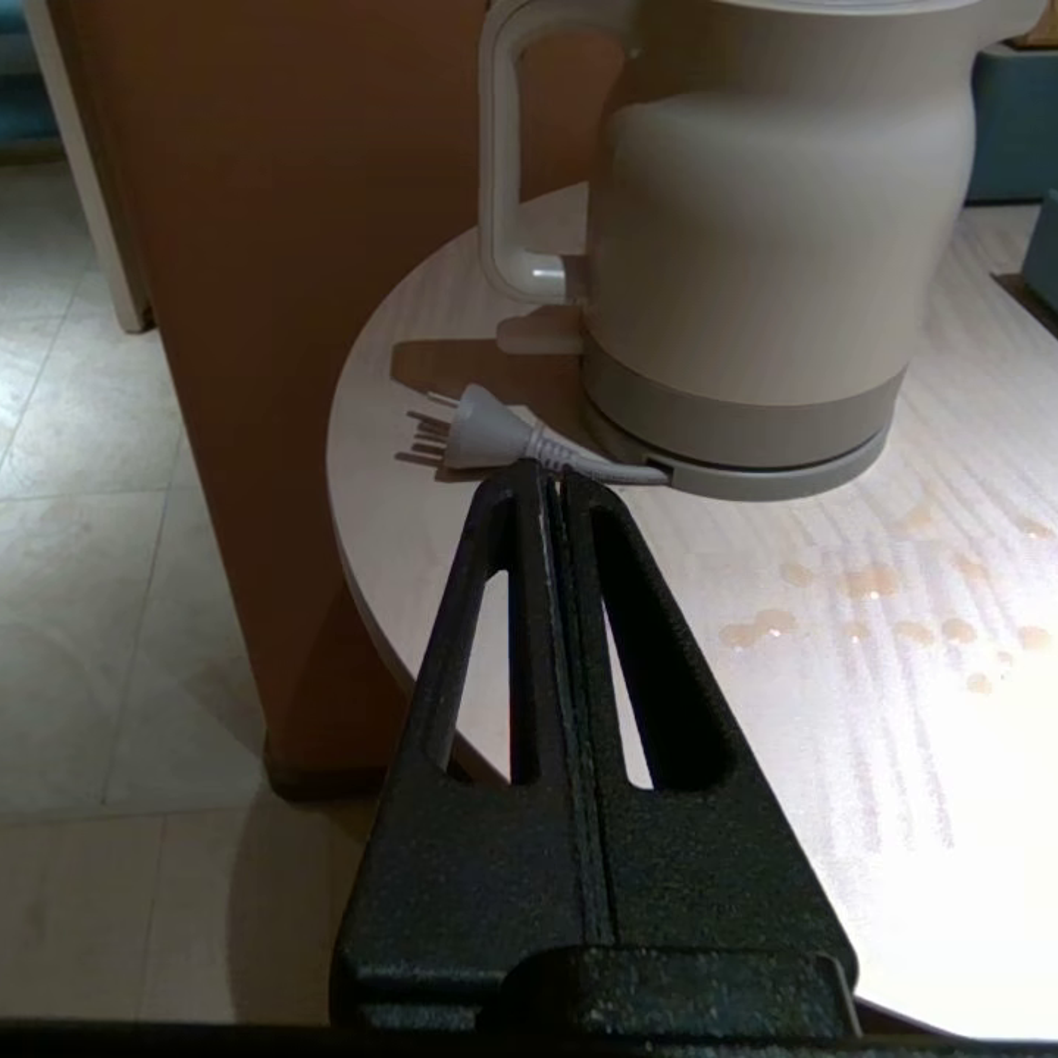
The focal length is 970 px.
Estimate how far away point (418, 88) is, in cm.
66.2
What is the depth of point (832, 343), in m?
0.372
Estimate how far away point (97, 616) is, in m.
1.440
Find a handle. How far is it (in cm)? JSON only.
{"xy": [522, 274], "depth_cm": 41.9}
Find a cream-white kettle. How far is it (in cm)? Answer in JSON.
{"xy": [789, 112], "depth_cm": 32.6}
